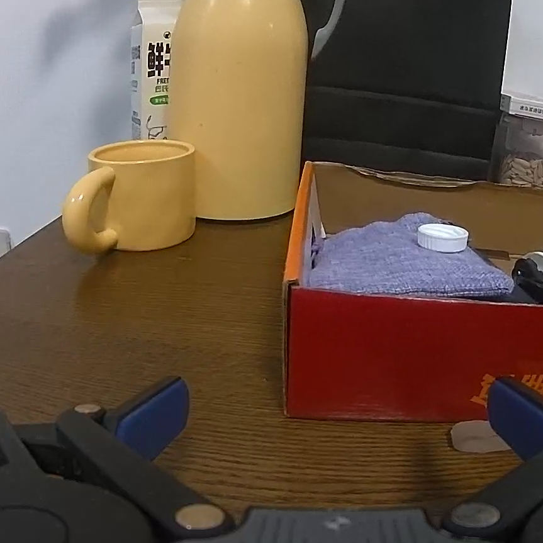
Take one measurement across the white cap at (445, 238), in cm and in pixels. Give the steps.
True span ≈ 3.0 cm
Opposite edges: (417, 236), (467, 240)
Apparent span = √((467 - 417)² + (240 - 236)²) = 50 px
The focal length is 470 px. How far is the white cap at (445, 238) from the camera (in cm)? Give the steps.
Distance from the camera = focal length × true span / apparent span = 470 × 3.0 / 50 = 28.2 cm
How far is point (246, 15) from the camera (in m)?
0.375
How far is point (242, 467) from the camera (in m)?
0.183
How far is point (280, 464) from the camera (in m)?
0.187
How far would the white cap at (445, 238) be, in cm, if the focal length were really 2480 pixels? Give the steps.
Distance from the camera = focal length × true span / apparent span = 2480 × 3.0 / 50 = 148.8 cm
